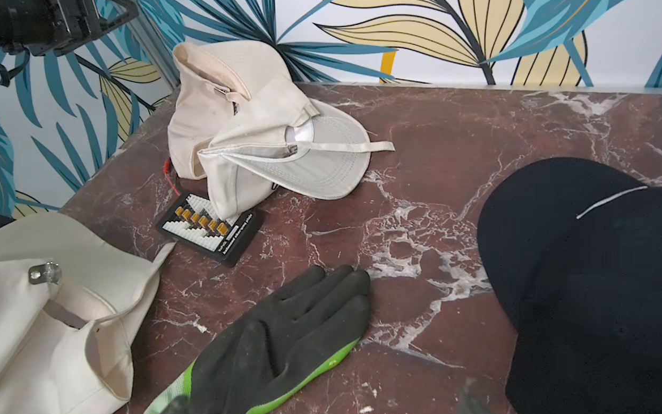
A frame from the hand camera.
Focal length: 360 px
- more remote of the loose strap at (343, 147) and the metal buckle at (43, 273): The loose strap.
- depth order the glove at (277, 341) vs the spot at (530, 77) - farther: The spot at (530, 77).
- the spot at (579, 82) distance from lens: 46 cm.
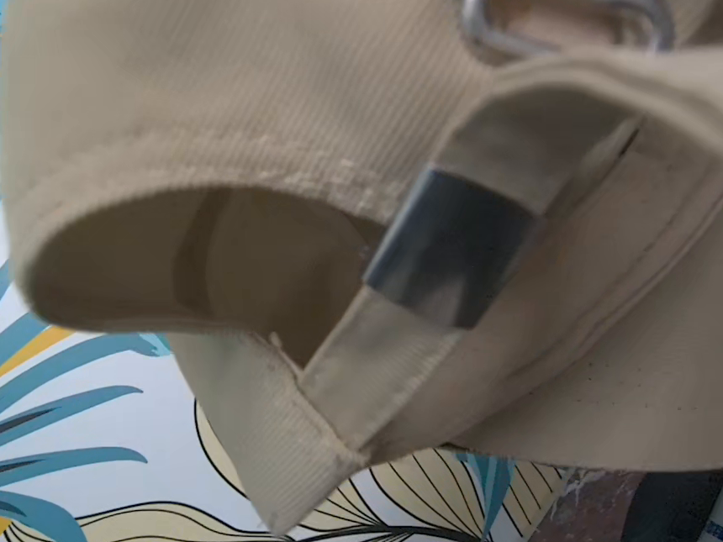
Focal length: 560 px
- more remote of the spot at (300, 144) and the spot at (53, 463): The spot at (53, 463).
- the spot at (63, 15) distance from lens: 9 cm.
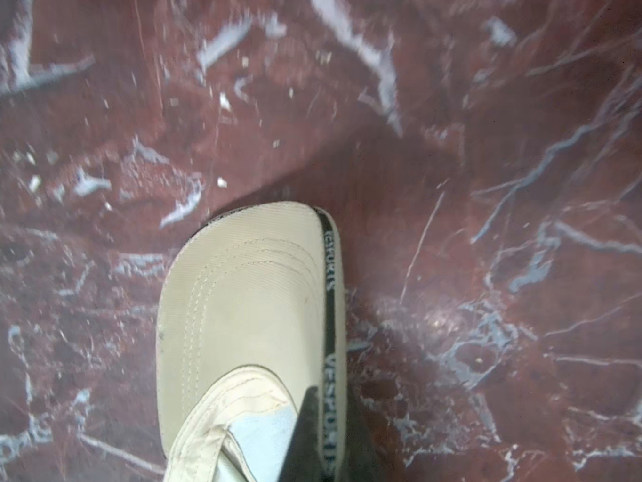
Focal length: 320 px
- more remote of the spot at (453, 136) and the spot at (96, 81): The spot at (96, 81).
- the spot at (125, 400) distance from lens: 23 cm.
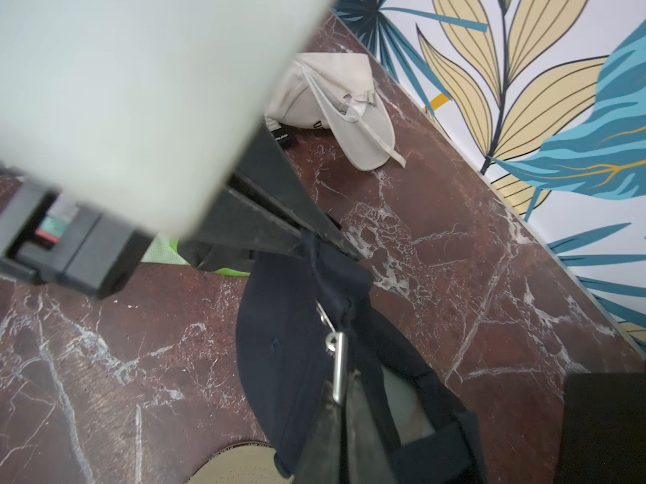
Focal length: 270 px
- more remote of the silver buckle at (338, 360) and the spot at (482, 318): The spot at (482, 318).
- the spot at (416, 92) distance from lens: 53 cm.
